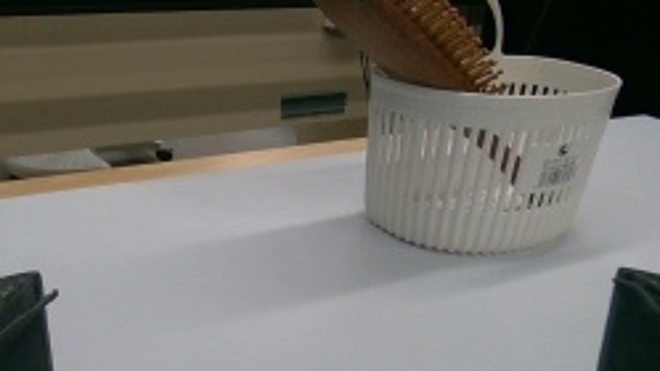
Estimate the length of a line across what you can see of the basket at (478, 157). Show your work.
Physical size ≈ 14.2 cm
Edges: (371, 84), (592, 161)
Size in pixels = √((592 − 371)² + (161 − 84)²) = 234 px
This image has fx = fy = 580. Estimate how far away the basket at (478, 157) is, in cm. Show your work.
Distance from the camera = focal length × physical size / size in pixels = 580 × 14.2 / 234 = 35.2 cm
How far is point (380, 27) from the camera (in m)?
0.29
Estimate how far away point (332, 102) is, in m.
1.69
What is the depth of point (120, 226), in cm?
39.2
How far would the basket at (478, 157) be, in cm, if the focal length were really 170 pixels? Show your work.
Distance from the camera = focal length × physical size / size in pixels = 170 × 14.2 / 234 = 10.3 cm
